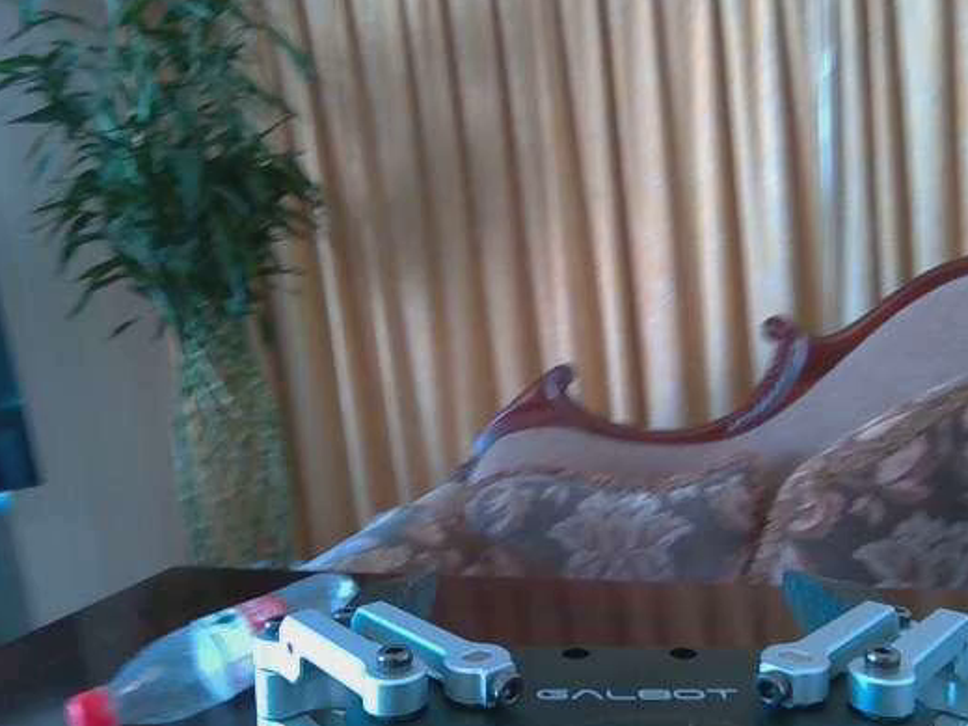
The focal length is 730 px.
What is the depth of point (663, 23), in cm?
220.7
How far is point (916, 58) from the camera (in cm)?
204.5
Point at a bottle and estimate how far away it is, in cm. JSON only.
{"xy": [198, 667], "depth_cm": 52.3}
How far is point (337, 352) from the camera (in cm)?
277.3
